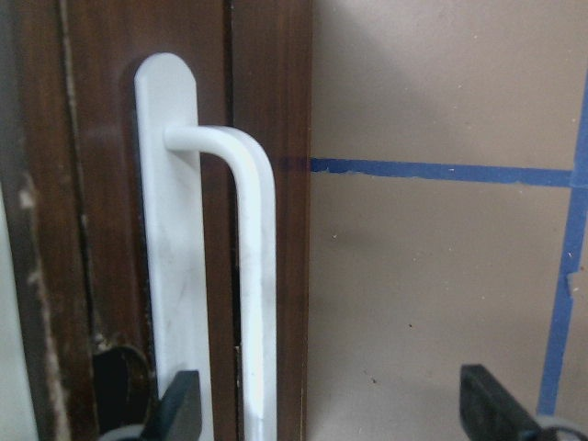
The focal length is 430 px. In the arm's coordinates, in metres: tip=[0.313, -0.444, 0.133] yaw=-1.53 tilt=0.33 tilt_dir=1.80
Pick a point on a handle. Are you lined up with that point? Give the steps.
Handle: at (172, 140)
Where the gripper would land: (379, 275)
Gap right in the image ~ -0.038 m
Gap up in the image ~ 0.088 m
Image right, in the arm's axes = (cos(yaw), sin(yaw)) = (cos(-1.53), sin(-1.53)) = (0.041, -0.999)
Image up, in the arm's axes = (-sin(yaw), cos(yaw)) = (0.999, 0.041)
Move = gap right * image right + gap up * image up = -0.038 * (0.041, -0.999) + 0.088 * (0.999, 0.041) = (0.086, 0.042) m
Target = tip + move = (0.313, -0.444) + (0.086, 0.042) = (0.399, -0.402) m
Distance to move = sqrt(0.086**2 + 0.042**2) = 0.096 m
Lined up (within 0.02 m)? 0.096 >= 0.02, so no
